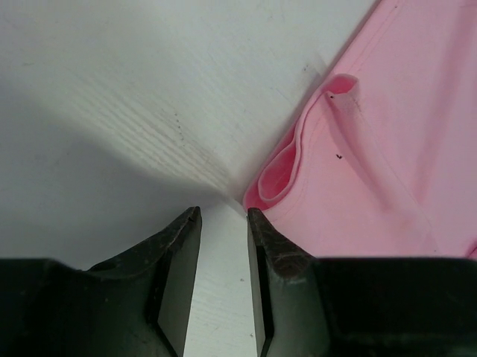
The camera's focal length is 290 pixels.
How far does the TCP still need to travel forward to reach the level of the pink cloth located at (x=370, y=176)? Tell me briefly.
Estimated 62 millimetres.
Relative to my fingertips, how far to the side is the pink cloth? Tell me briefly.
109 millimetres to the right, approximately.
